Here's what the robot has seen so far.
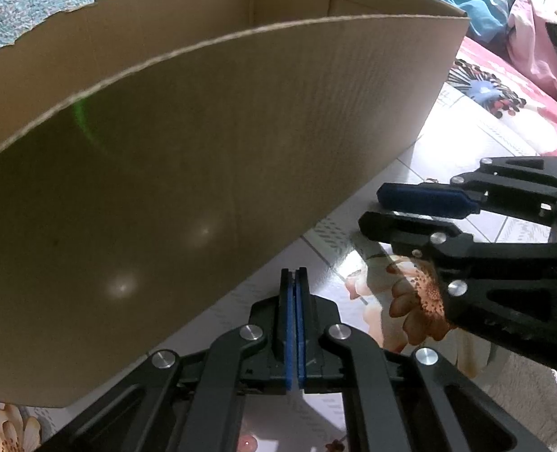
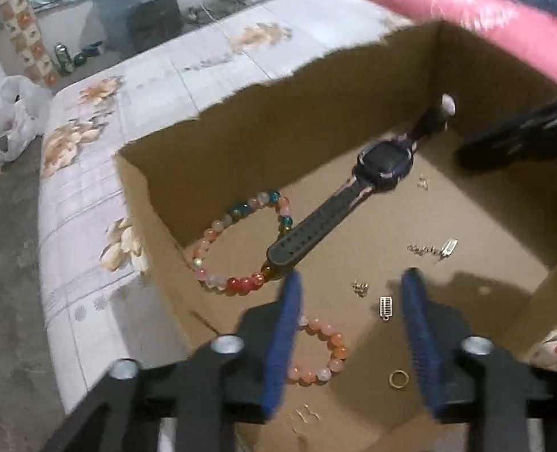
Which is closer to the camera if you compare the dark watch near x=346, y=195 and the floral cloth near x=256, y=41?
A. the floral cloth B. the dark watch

B

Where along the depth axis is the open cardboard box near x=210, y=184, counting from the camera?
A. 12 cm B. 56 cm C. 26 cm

C

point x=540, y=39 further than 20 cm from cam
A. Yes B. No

A

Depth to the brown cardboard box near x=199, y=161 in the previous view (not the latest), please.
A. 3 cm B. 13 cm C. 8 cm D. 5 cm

D

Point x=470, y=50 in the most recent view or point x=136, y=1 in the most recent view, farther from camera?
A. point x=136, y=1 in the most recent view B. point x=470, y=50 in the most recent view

A

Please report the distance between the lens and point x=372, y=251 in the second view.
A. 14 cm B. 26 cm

B

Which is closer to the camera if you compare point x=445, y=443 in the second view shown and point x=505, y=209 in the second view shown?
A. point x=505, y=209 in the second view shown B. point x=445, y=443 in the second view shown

B

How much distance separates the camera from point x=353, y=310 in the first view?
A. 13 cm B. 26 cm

A

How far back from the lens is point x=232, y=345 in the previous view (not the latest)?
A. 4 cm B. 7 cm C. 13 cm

B

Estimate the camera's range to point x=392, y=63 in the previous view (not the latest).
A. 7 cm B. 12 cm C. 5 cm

A

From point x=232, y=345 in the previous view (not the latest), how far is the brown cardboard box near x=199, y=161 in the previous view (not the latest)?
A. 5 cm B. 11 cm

A

